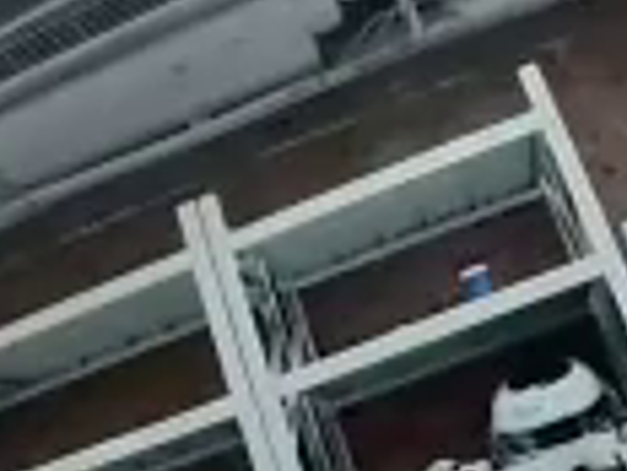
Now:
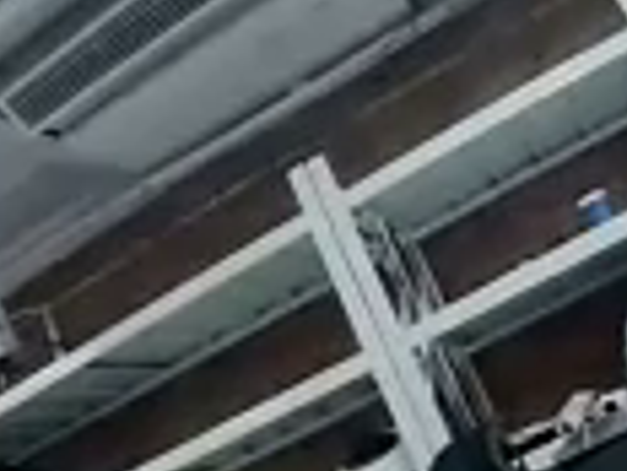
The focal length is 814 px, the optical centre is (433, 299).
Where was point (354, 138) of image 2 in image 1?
[244, 181]
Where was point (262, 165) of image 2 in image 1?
[147, 196]
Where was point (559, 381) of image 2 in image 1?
[420, 447]
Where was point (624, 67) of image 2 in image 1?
[520, 149]
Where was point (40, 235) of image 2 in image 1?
out of view
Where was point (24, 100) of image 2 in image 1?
out of view
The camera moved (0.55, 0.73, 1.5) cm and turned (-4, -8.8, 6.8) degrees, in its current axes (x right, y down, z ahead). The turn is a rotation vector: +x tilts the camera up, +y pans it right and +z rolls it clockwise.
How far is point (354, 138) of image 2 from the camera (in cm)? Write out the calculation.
Same point in image 1: (244, 181)
Lens distortion: small
Corrected for the turn = (244, 181) rotated by (4, 8.8, -6.8) degrees = (355, 142)
Disparity in y = 142 - 138 = 4 px, too small to triangulate
Depth by eye ≈ 285.1 cm
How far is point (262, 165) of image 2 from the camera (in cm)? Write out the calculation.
Same point in image 1: (147, 196)
Lens distortion: too large to triangulate
Depth by eye ≈ 294.2 cm
